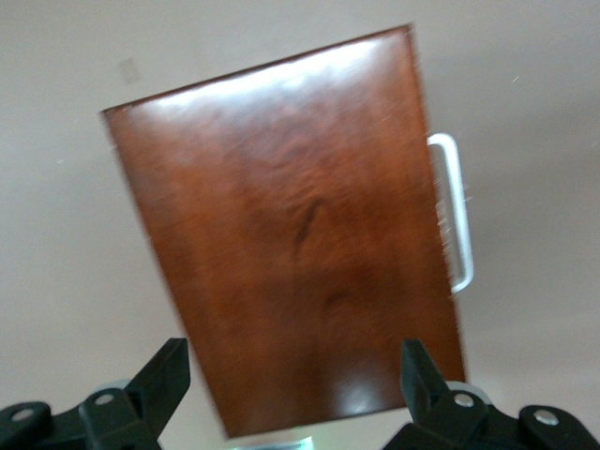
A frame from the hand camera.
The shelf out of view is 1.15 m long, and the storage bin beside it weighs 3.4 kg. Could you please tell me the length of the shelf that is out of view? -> 1.15 m
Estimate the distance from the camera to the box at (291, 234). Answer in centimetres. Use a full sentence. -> The box at (291, 234) has a depth from the camera of 31.9 cm.
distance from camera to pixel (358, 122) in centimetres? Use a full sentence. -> The depth of pixel (358, 122) is 29.1 cm.
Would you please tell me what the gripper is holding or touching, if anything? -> The gripper doesn't appear to be holding anything, as its jaws are wide apart.
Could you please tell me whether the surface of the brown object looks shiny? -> Yes, it looks shiny.
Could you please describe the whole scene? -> A glossy, reddish-brown wooden-looking object with a pale handle on its right side sits at an angle against a plain, light greyish surface. Two black gripper jaws reach in from the bottom corners of the photo. The picture is slightly blurry, with bright reflections on the brown surface.
